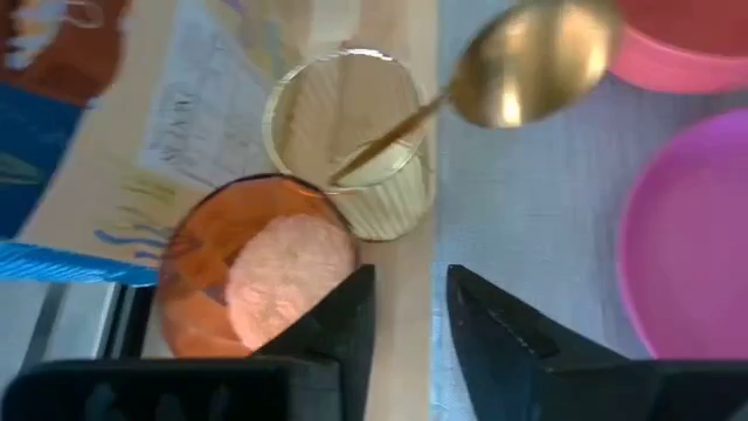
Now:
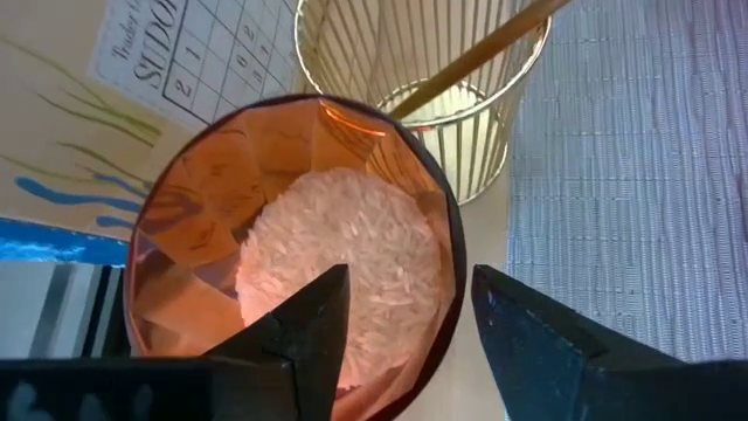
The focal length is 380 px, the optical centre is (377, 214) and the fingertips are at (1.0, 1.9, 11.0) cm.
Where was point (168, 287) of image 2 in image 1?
[183, 296]
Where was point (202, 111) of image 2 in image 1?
[203, 174]
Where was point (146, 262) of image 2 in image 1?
[169, 280]
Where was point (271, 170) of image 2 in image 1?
[251, 217]
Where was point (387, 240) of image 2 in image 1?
[329, 263]
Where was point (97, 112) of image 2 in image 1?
[138, 186]
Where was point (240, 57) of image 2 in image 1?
[231, 134]
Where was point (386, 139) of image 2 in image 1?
[325, 201]
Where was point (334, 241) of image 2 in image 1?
[294, 265]
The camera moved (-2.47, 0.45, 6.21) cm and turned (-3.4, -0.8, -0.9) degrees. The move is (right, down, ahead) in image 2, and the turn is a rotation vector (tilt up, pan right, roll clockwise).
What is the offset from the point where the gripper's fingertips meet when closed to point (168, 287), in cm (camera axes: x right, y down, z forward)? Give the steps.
Match in image 1: (183, 296)
Lens distortion: small, but the point shifts too little to triangulate reliably
Depth by eye ≈ 11.3 cm
Right of the camera = (x − centre x) × depth ÷ focal length = (168 − 377) × 11.3 ÷ 380 = -6.2 cm
Down from the camera = (y − centre y) × depth ÷ focal length = (287 − 214) × 11.3 ÷ 380 = 2.2 cm
Offset = (right, down, depth) − fingertips = (-6.2, 2.2, 11.3) − (1.0, 1.9, 11.0) = (-7.2, 0.3, 0.3) cm
Would the fingertips close on that exact spot? no
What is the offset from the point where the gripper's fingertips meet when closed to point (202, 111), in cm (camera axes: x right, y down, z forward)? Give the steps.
Match in image 1: (203, 174)
Lens distortion: small
With the camera's turn undone = (203, 174) rotated by (3.4, 0.8, 0.9) degrees = (209, 149)
Parallax in y = 149 − 111 = 38 px
Pixels from centre = 149 − 214 = -65 px
Depth = (focal length × move down − pixels from centre × move ahead) ÷ parallax = (380 × 0.45 − (-65) × 6.21) ÷ 38 = (171 − (-403.65)) ÷ 38 = 574.65 ÷ 38 = 15.1 cm
Right of the camera = (x − centre x) × depth ÷ focal length = (202 − 377) × 15.1 ÷ 380 = -7.0 cm
Down from the camera = (y − centre y) × depth ÷ focal length = (111 − 214) × 15.1 ÷ 380 = -4.1 cm
Offset = (right, down, depth) − fingertips = (-7.0, -4.1, 15.1) − (1.0, 1.9, 11.0) = (-8.0, -6.0, 4.1) cm
Would the fingertips close on that exact spot? no
